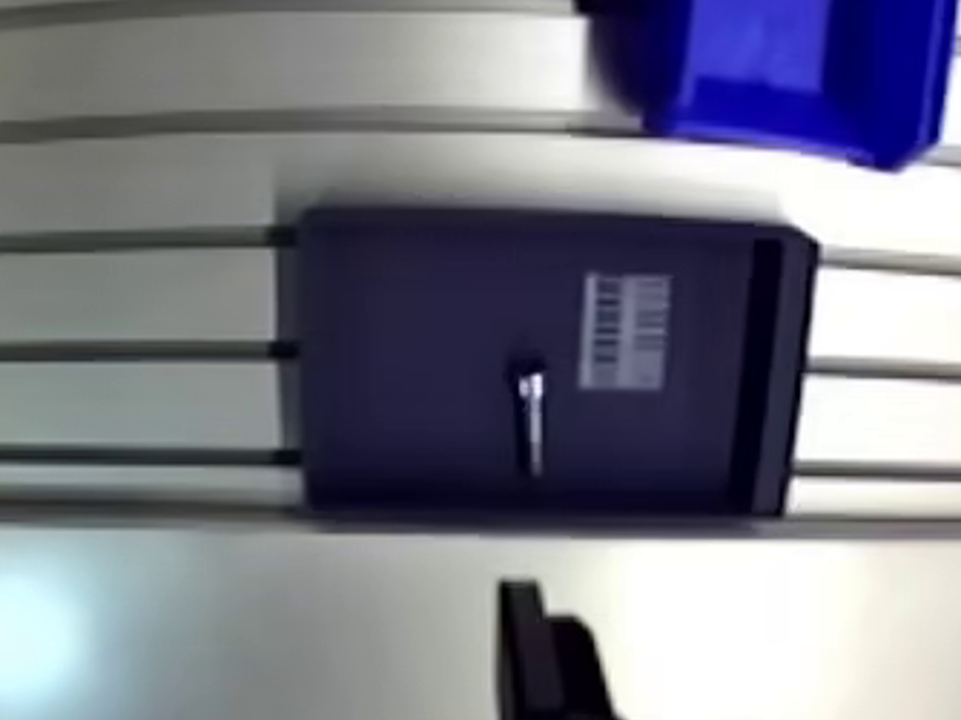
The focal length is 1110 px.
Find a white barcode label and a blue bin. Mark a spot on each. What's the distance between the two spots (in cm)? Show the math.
White barcode label: at (623, 299), depth ≈ 45.2 cm
Blue bin: at (798, 55), depth ≈ 41.3 cm
Difference in the image plane ≈ 12.4 cm
Depth difference = 45.2 - 41.3 = 3.9 cm
Total distance = sqrt(difference in the image plane^2 + depth difference^2) = sqrt(12.4^2 + 3.9^2) = 13.0 cm
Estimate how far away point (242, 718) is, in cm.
53.1
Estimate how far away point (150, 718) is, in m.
0.532
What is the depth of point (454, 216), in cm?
42.4
